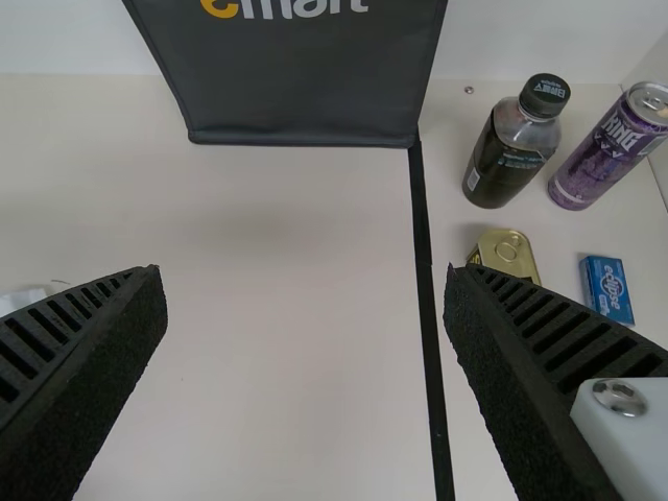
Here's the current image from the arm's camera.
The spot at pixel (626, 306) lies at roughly 43.3 cm from the camera.
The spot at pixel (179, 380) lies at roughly 41.6 cm from the camera.
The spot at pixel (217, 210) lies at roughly 49.8 cm from the camera.
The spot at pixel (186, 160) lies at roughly 52.9 cm from the camera.
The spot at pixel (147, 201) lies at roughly 50.3 cm from the camera.
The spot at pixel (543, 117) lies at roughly 37.9 cm from the camera.
